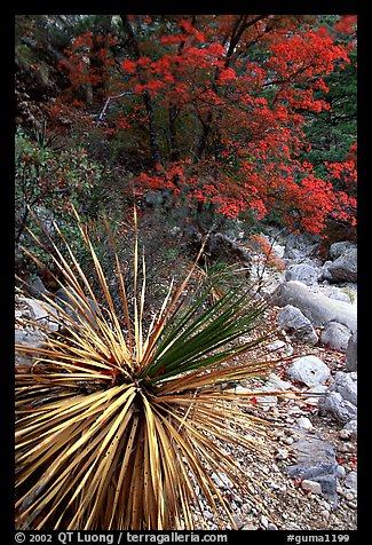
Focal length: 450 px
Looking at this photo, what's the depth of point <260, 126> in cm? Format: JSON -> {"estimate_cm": 322}
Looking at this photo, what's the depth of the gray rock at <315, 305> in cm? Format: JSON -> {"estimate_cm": 378}
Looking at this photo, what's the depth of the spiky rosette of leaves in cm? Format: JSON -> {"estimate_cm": 164}
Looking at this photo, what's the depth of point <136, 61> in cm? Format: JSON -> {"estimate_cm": 272}
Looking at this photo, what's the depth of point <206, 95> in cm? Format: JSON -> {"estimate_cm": 294}
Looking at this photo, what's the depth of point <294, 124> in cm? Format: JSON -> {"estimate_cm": 337}
